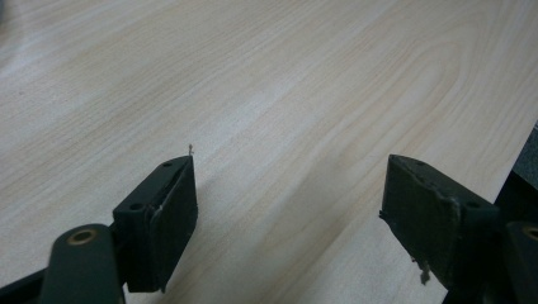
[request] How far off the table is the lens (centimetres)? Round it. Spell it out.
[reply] eleven centimetres
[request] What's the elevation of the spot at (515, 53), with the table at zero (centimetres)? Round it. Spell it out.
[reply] zero centimetres
